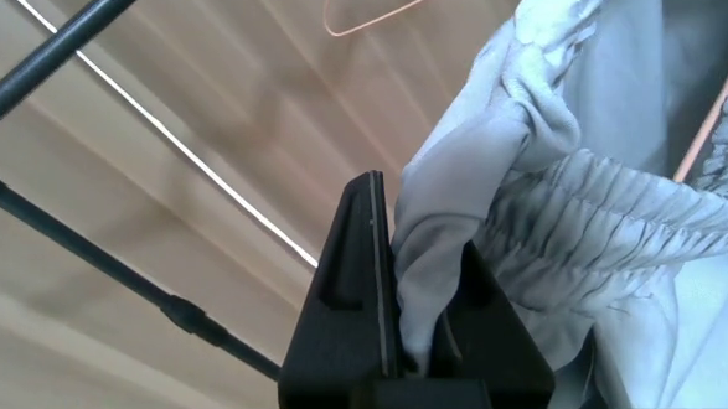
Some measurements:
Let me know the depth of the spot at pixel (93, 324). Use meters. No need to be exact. 0.65 m
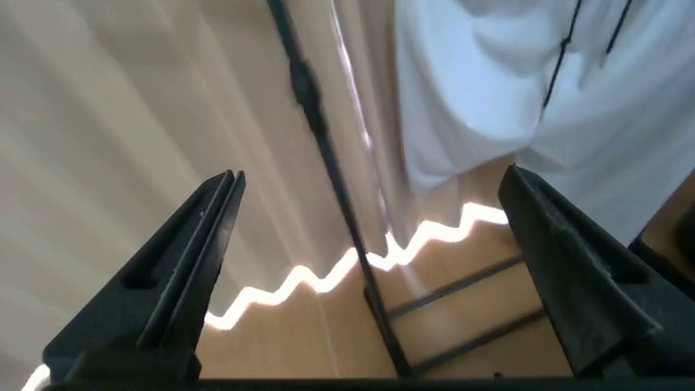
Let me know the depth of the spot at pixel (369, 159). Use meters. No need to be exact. 0.73 m
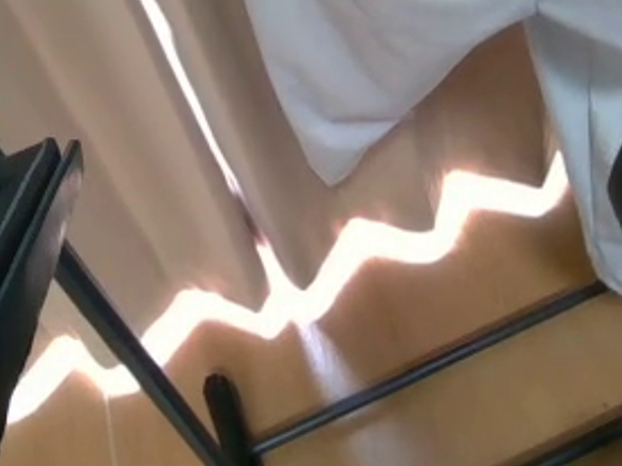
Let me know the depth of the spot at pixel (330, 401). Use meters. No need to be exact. 0.85 m
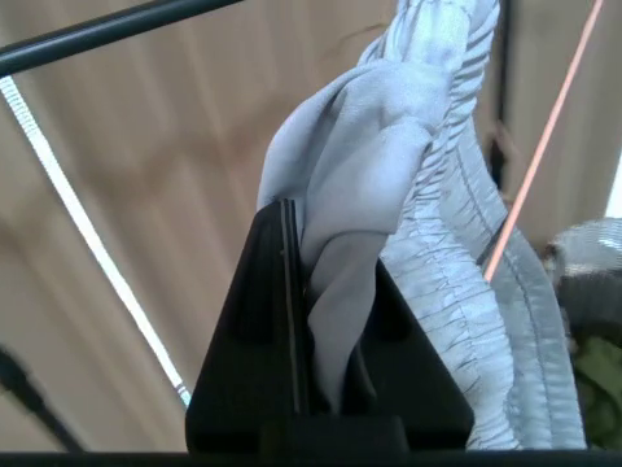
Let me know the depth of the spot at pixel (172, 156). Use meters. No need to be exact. 0.59 m
